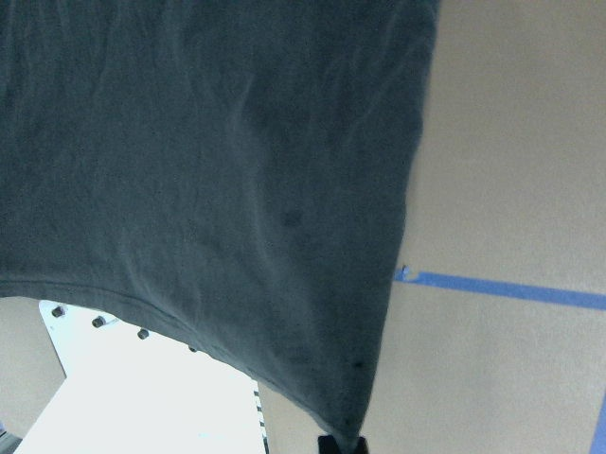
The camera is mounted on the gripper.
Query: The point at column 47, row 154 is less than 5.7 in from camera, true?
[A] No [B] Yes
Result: [A] No
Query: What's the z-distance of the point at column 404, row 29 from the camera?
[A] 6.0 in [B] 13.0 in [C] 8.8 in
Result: [C] 8.8 in
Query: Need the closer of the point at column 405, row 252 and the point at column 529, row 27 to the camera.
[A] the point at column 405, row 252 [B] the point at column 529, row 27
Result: [B] the point at column 529, row 27
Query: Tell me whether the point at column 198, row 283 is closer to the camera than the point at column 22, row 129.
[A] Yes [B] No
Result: [A] Yes
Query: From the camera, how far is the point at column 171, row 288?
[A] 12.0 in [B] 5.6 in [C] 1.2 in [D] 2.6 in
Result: [A] 12.0 in
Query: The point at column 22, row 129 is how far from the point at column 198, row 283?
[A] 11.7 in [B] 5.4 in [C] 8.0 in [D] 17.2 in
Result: [C] 8.0 in
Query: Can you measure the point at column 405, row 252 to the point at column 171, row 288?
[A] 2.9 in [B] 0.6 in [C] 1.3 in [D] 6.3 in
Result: [D] 6.3 in
